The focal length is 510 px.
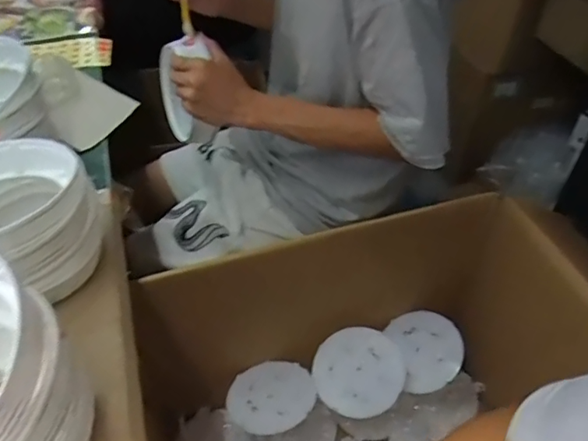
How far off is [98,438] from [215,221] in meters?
0.410

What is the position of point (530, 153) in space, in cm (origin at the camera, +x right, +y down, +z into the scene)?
(73.1, -20.6, 158.5)

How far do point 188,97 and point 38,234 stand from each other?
0.285 metres

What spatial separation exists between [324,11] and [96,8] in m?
0.545

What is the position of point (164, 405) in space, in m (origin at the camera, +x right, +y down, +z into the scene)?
(-0.197, 0.281, 0.779)

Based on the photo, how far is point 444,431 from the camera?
825mm

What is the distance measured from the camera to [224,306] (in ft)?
2.390

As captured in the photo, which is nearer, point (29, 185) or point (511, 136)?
point (29, 185)

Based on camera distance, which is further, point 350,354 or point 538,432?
point 350,354

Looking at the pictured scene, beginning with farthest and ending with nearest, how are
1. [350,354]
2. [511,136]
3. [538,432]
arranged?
[511,136] → [350,354] → [538,432]

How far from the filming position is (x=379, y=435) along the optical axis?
2.725 ft

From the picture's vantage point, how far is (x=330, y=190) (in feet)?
2.604

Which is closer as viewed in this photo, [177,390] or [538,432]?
[538,432]

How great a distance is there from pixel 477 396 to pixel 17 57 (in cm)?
82.5

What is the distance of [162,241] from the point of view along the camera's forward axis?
2.695 feet

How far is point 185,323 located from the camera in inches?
28.12

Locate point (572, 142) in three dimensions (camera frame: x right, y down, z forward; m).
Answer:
(0.791, -0.222, 1.456)

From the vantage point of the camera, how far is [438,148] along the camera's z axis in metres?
0.624

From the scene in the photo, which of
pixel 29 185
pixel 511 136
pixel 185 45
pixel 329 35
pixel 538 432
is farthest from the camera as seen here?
pixel 511 136

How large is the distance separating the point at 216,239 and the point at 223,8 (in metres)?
0.351

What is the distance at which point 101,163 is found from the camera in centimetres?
64.7

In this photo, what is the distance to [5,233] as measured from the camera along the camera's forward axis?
1.391 feet

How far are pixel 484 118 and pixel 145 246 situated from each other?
1225 millimetres
